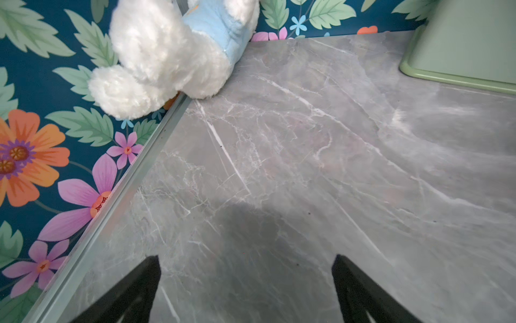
* **the white teddy bear at (167, 55) side relative to gripper (left/right):** left
* **TCP to the white teddy bear at (167, 55) along tool axis (cm):** 18.2
* **Own-frame vertical gripper shift toward the white teddy bear at (167, 55):** up
